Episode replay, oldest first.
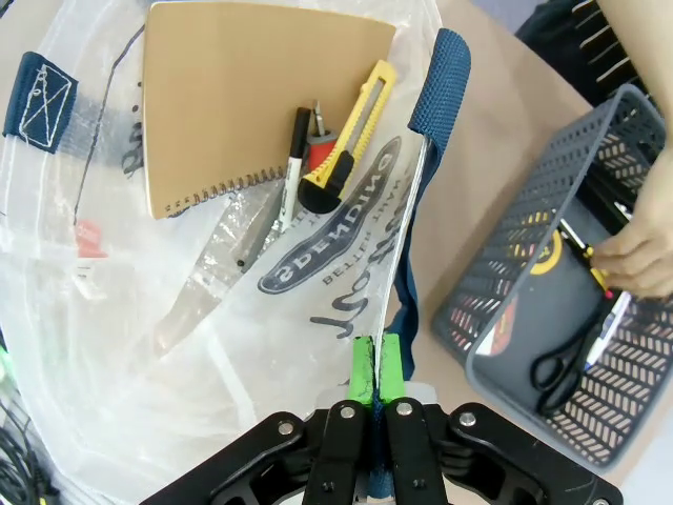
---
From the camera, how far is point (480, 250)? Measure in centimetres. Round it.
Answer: 37 centimeters
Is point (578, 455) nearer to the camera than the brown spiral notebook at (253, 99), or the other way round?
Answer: the brown spiral notebook at (253, 99)
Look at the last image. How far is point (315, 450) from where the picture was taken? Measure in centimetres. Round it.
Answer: 9 centimeters
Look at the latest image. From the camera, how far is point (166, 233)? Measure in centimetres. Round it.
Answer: 35 centimeters
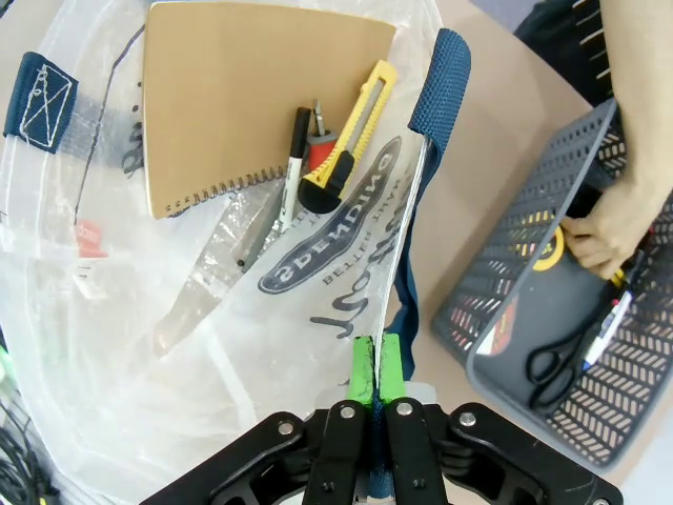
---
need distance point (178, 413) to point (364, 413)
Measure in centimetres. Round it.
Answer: 33 centimeters
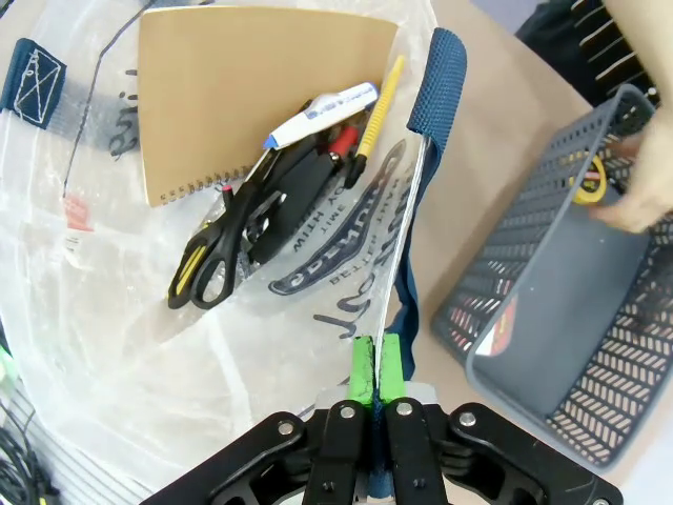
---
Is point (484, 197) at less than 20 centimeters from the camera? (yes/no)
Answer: no
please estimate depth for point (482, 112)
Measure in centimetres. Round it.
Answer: 37 centimeters
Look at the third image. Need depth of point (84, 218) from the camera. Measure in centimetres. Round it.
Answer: 34 centimeters
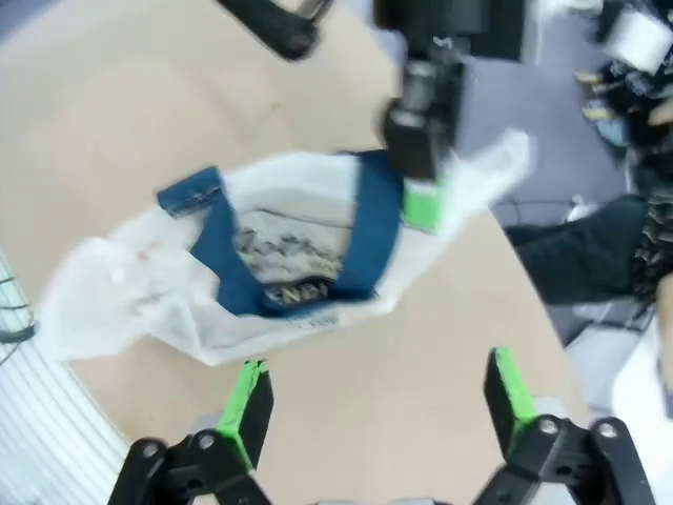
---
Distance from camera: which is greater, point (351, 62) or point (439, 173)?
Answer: point (351, 62)
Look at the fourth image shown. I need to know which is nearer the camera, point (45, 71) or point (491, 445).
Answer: point (45, 71)
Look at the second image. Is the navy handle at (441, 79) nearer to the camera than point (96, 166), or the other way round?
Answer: the navy handle at (441, 79)
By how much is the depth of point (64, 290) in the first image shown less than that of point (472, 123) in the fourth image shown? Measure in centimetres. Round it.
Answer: 131 centimeters
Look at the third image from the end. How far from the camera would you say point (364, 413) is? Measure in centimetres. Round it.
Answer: 10 centimeters
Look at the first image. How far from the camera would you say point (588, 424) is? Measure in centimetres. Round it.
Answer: 32 centimeters
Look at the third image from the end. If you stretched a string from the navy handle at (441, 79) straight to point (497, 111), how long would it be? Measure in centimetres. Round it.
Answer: 31 centimeters
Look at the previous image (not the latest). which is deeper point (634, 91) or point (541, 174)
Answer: point (541, 174)
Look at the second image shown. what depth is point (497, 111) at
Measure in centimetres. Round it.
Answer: 37 centimeters
